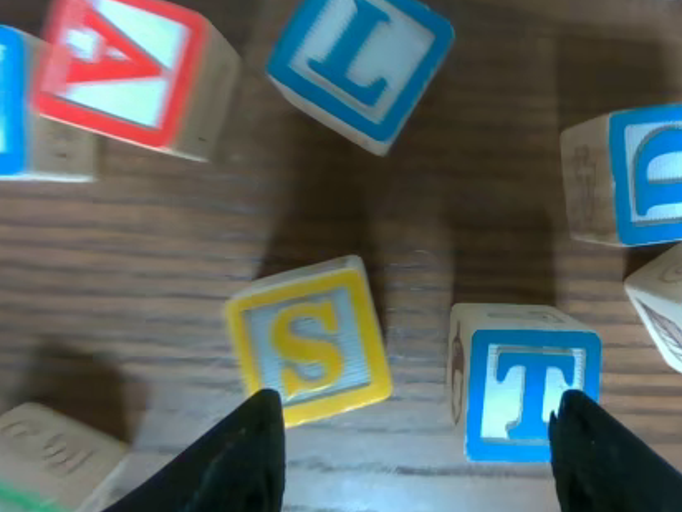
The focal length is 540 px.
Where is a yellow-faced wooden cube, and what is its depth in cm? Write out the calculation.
Position in the image: (302, 315)
Endpoints: (290, 273), (327, 417)
Size in the image = sqrt((327 - 290)**2 + (417 - 273)**2) = 149 px
Physical size ~ 3.2 cm
Depth = focal length * physical size / size in the image = 540 * 3.2 / 149 = 11.6 cm
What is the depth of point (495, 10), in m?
0.146
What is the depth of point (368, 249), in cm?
14.6
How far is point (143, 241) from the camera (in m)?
0.140
